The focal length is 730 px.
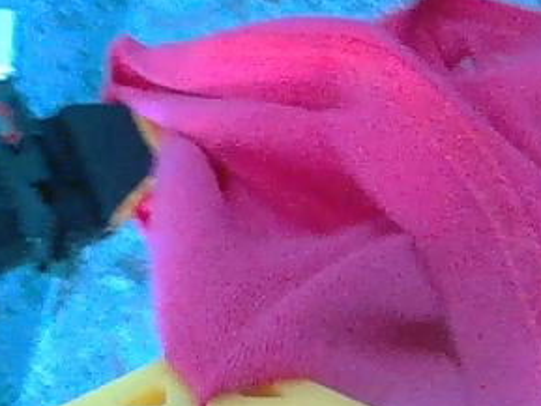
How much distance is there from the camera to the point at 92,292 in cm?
65.1

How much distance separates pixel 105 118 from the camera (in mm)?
344

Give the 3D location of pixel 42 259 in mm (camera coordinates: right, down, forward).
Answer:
(-107, 26, 338)

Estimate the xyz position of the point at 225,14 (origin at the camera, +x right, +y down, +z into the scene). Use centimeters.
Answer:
(-4.0, -17.0, 64.5)

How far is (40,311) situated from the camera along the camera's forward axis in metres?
0.69

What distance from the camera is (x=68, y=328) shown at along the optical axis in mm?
658

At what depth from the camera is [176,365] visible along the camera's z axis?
0.284ft

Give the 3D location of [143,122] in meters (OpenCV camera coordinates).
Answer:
(-0.062, -0.039, 0.348)

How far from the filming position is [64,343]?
656 mm

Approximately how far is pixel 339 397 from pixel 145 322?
53.5cm

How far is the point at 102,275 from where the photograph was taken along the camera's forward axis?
0.65 m

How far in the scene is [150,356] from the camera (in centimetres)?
58.3

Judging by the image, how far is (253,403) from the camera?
81 mm
